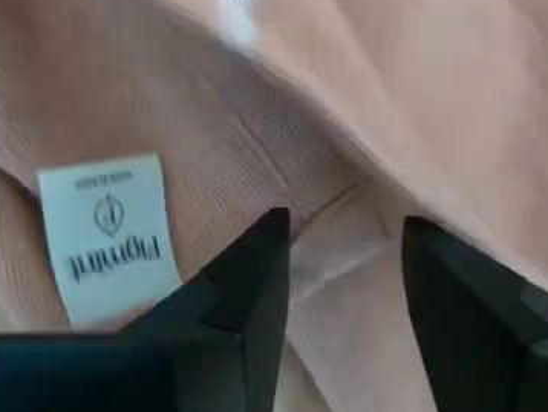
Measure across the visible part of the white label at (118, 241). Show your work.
Actual size ~ 2.5 cm
Endpoints: (50, 254), (167, 232)
Apparent size = sqrt((167 - 50)**2 + (254 - 232)**2) = 119 px
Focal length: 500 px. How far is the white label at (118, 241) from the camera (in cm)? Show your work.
Distance = focal length * actual size / apparent size = 500 * 2.5 / 119 = 10.5 cm
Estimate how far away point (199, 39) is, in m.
0.122
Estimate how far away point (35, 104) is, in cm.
10.8
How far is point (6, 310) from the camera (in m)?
0.102
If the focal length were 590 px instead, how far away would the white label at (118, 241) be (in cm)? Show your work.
Distance = focal length * actual size / apparent size = 590 * 2.5 / 119 = 12.4 cm
